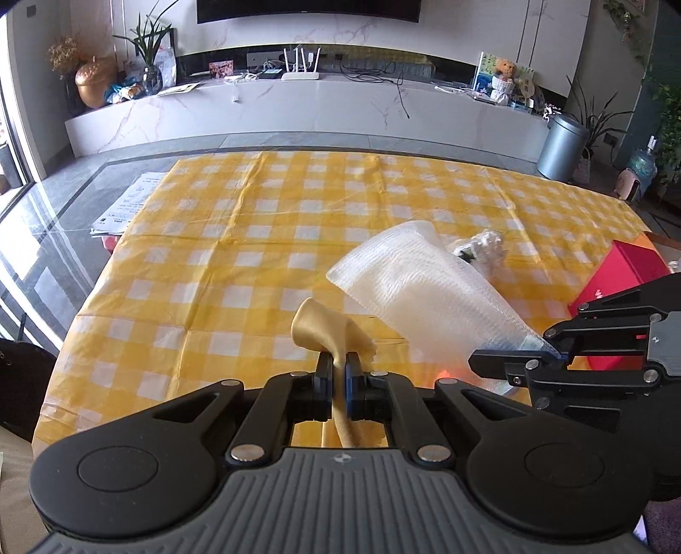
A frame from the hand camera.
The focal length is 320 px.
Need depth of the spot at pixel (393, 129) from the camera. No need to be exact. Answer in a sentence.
The z-distance from the camera to the spot at pixel (393, 129) is 1.6 meters.
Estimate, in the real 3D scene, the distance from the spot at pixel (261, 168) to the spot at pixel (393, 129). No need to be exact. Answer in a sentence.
Between the spot at pixel (261, 168) and the spot at pixel (393, 129), the distance is 1.3 meters.
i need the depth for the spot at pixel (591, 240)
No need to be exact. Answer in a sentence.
The spot at pixel (591, 240) is at a depth of 0.5 meters.
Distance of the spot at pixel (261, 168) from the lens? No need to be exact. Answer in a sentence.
The depth at the spot at pixel (261, 168) is 0.5 meters.
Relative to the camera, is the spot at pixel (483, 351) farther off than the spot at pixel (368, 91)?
no
